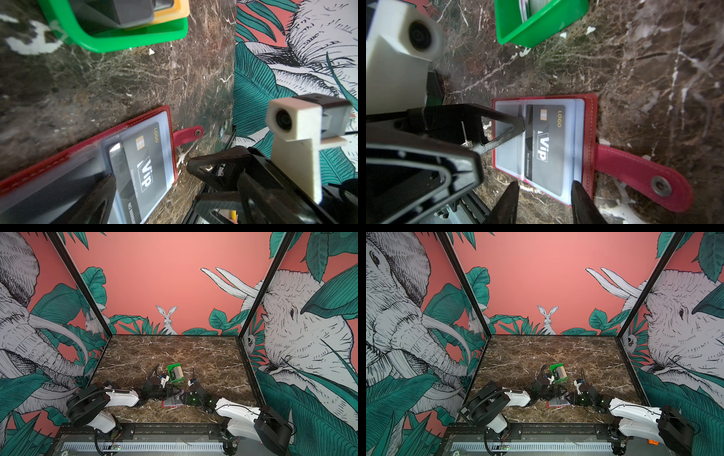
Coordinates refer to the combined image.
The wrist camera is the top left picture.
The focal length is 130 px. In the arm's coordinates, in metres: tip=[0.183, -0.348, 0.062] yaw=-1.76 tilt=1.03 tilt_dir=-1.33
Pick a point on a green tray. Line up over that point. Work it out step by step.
Green tray: pixel (116, 42)
Going straight down, the gripper lands at: (138, 165)
Error right in the picture: about -0.037 m
Error up in the picture: about 0.082 m
Picture right, in the arm's axes = (cos(yaw), sin(yaw)) = (cos(-1.76), sin(-1.76)) = (-0.188, -0.982)
Picture up, in the arm's axes = (-sin(yaw), cos(yaw)) = (0.982, -0.188)
Move = error right * picture right + error up * picture up = -0.037 * (-0.188, -0.982) + 0.082 * (0.982, -0.188) = (0.087, 0.021) m
New position = tip + move = (0.183, -0.348) + (0.087, 0.021) = (0.270, -0.327) m
Length of the move = sqrt(0.087^2 + 0.021^2) = 0.089 m
Lined up to begin with (within 0.02 m)? 0.089 >= 0.02, so no
